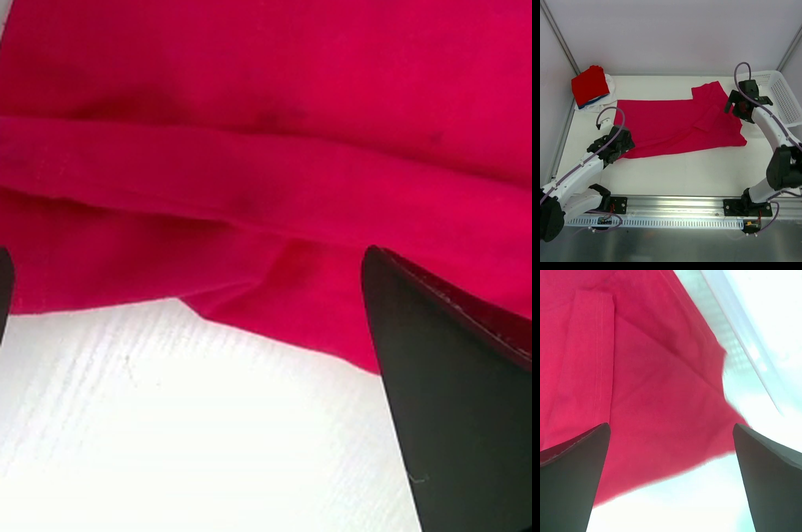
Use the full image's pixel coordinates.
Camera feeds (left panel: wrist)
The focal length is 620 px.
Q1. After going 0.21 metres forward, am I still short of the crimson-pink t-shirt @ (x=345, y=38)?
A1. nope

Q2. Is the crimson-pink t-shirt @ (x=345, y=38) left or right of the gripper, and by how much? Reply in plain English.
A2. Approximately 0.053 metres right.

